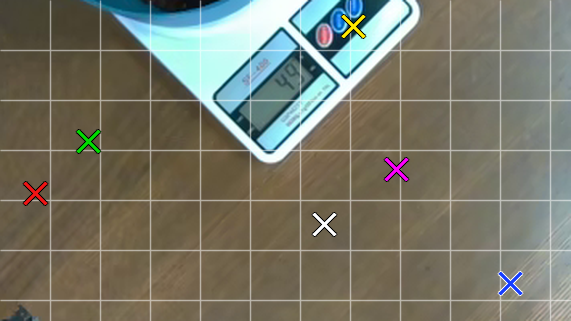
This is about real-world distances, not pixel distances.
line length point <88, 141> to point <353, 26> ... 20.2 centimeters
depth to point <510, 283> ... 35.3 centimeters
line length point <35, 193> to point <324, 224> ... 20.5 centimeters
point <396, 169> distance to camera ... 36.3 centimeters
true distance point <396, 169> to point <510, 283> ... 11.0 centimeters
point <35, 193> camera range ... 36.9 centimeters
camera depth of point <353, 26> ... 35.5 centimeters
